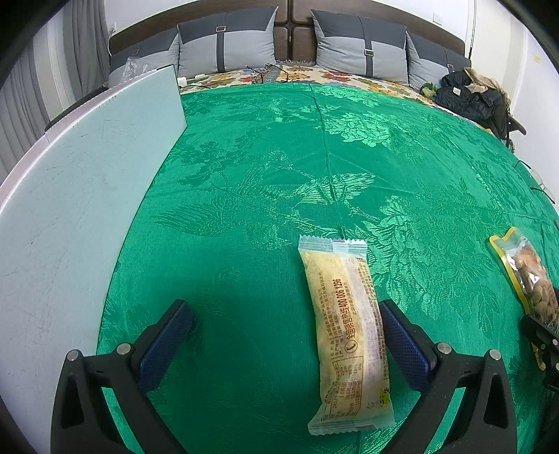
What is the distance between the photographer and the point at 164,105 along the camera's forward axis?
7.04 inches

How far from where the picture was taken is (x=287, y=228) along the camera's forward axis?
143mm

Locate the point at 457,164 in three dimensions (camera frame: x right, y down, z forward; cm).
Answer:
(24.1, -10.4, 21.0)

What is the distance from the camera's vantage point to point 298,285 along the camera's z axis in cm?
12.0

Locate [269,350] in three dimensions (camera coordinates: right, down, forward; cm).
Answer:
(-0.6, 5.5, 9.8)

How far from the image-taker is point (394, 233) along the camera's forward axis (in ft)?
0.460

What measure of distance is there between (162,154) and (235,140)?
8.3 centimetres

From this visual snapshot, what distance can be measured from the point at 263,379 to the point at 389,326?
66mm

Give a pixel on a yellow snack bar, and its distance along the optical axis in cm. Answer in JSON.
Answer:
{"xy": [346, 332], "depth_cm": 9.1}

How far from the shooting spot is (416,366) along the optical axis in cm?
6.0

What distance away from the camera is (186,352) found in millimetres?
95

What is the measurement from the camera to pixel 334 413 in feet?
0.225

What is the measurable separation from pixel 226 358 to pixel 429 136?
0.376 meters

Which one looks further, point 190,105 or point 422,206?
point 190,105

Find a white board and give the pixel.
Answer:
[70, 182]

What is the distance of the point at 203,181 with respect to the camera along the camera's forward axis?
17.5 cm

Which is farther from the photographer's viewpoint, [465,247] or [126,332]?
[465,247]

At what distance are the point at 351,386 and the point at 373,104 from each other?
0.419 m

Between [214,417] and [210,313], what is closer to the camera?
[214,417]

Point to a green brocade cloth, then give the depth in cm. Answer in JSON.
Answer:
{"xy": [266, 168], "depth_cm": 18.4}
